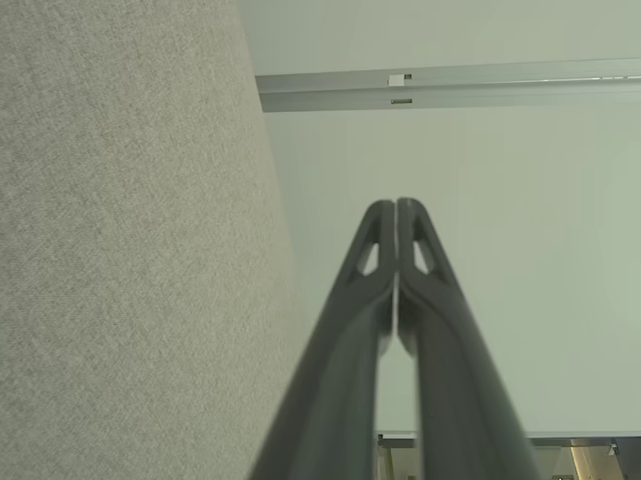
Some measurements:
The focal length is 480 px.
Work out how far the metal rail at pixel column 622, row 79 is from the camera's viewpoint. 60.4 centimeters.
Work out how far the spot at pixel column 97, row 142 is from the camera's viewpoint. 21.7 centimeters.
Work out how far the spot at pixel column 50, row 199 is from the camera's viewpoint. 19.5 centimeters.
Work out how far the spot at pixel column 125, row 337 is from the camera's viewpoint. 24.3 centimeters.
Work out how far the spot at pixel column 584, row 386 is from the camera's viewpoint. 104.6 centimeters.
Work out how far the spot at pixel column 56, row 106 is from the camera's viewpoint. 19.3 centimeters.
